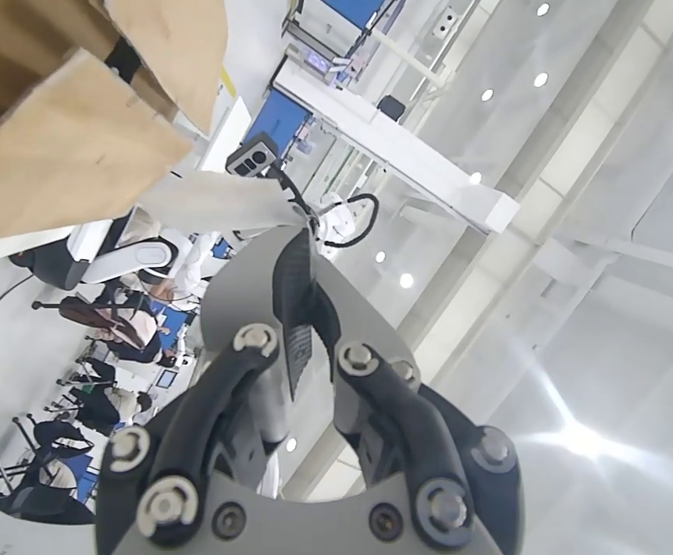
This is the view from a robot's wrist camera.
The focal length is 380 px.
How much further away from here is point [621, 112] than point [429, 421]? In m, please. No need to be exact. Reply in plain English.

Point [621, 112] is farther by 4.92 m.

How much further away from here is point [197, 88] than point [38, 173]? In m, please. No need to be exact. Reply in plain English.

Point [197, 88] is farther by 0.12 m.

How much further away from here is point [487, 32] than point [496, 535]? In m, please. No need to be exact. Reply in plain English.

Point [487, 32] is farther by 5.60 m.

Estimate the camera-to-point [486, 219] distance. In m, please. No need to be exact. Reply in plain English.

Estimated at 5.43 m.

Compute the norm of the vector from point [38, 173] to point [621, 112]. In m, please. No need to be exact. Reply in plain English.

Looks like 6.63 m.

